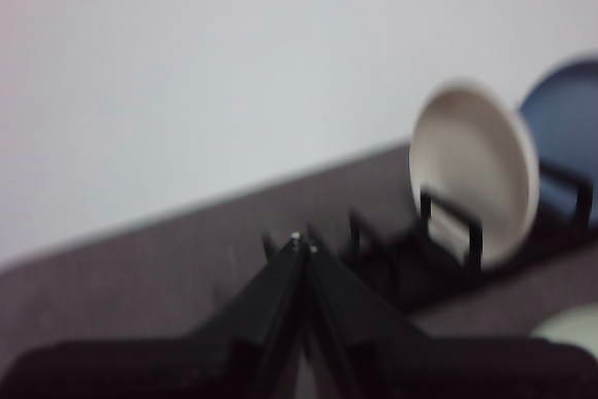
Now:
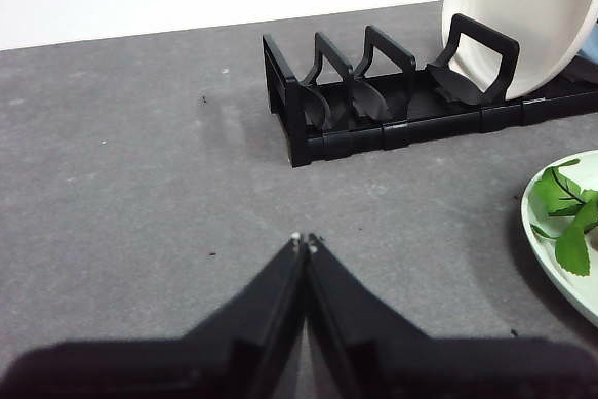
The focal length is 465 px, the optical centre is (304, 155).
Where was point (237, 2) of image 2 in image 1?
[232, 180]
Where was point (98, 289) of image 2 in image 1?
out of view
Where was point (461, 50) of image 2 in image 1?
[434, 215]
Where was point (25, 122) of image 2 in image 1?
hidden
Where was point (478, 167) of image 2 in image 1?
hidden
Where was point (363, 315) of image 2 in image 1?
on the gripper
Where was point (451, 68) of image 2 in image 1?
[431, 231]
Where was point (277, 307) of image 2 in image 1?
on the gripper
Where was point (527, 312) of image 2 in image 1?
out of view
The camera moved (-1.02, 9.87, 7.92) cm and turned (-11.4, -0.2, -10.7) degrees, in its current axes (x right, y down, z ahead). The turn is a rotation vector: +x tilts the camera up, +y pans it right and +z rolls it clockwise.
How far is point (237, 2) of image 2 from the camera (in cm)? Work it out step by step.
Same point in image 1: (232, 180)
Lens distortion: small
Without the rotation = (232, 180) rotated by (11.4, 0.2, 10.7) degrees = (238, 74)
Disparity in y = 74 - 2 = 72 px
Pixels from centre = 74 - 155 = -81 px
Depth = (focal length * move down - pixels from centre * move ahead) / disparity = (465 * 9.87 - (-81) * 7.92) / 72 = (4589.55 - (-641.52)) / 72 = 5231.07 / 72 = 72.7 cm
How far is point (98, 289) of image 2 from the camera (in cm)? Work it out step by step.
Same point in image 1: out of view, so can't triangulate
Estimated depth ≈ 28.3 cm
